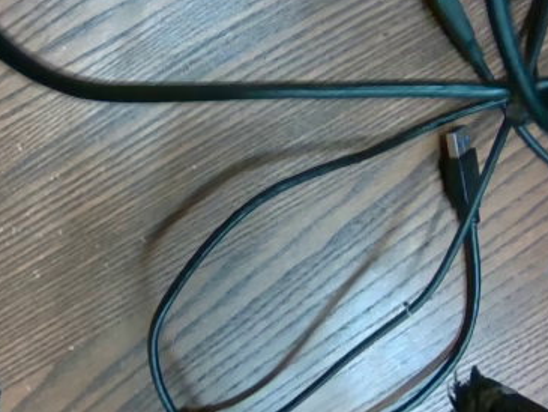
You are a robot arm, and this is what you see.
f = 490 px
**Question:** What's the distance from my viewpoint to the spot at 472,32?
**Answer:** Approximately 22.1 cm.

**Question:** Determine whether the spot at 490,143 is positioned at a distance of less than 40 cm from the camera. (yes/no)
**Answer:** Yes

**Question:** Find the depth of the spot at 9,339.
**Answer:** About 23.2 cm from the camera.

